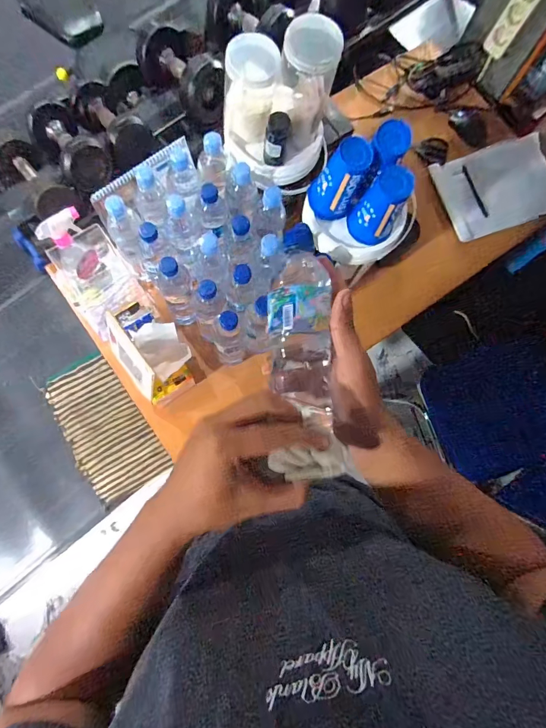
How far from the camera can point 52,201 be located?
0.790 metres

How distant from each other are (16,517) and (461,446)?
6.043 ft

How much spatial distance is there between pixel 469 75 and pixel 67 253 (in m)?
1.265

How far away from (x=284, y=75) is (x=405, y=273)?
56.8cm

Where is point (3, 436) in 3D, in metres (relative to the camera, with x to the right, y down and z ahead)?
(-1.274, 0.346, 1.623)

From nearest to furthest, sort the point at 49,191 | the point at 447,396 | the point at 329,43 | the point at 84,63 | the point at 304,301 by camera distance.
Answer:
1. the point at 304,301
2. the point at 329,43
3. the point at 49,191
4. the point at 447,396
5. the point at 84,63

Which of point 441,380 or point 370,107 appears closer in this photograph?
point 370,107

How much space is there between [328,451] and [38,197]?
83.7cm

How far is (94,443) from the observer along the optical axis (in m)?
1.533

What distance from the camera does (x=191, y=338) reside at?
0.864 m

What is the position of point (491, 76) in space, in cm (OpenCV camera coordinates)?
(62.9, -82.9, 119.1)

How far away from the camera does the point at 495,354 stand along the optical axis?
3.902 feet

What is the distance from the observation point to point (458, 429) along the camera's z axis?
128.0cm

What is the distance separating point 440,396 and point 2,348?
6.278 feet

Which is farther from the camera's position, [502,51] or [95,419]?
[95,419]

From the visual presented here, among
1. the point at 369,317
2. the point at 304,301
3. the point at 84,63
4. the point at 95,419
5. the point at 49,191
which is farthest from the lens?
the point at 84,63

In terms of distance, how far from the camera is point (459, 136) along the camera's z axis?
115.7cm

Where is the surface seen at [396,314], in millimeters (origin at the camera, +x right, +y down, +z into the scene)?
(351, -137, 1096)

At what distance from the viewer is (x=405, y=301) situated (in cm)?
108.4

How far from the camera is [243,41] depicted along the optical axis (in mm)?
667

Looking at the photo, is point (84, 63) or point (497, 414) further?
point (84, 63)

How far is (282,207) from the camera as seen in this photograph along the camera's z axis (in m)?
0.729

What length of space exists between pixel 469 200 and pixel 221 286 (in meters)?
0.751
